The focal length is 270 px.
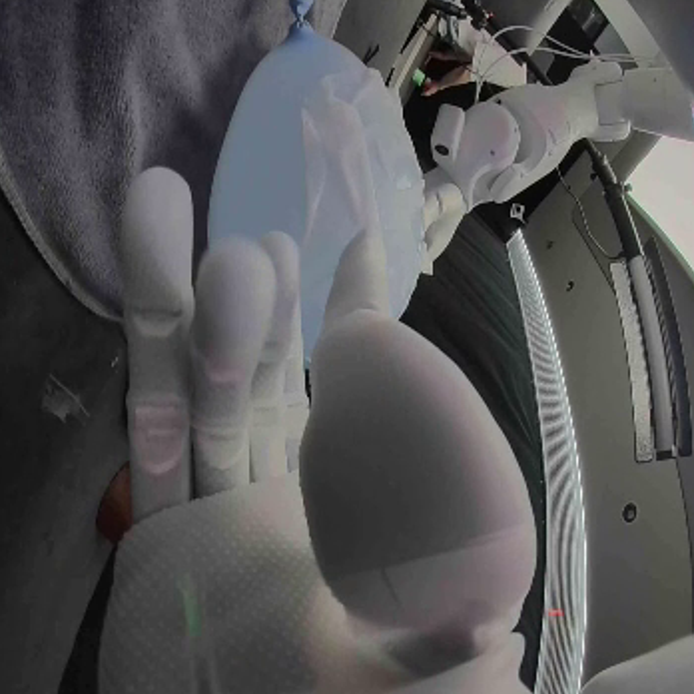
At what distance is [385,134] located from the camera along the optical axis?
157 mm

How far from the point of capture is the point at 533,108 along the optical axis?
0.283 m

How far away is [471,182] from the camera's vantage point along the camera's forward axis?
1.044 ft

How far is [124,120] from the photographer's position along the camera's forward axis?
0.077 meters

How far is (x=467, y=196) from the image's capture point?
0.330 m

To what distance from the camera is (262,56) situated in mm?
153

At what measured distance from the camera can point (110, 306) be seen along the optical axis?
12.8 cm

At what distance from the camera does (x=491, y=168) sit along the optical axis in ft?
1.009

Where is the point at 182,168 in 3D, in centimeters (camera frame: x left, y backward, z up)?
(11.1, -14.6, 9.8)

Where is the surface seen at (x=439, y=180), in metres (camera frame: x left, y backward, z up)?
(-0.127, -0.326, 0.180)

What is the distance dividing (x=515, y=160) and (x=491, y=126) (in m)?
0.072

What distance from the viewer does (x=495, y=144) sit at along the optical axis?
28.5cm

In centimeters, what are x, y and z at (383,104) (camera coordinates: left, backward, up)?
(-2.6, -15.4, 13.2)
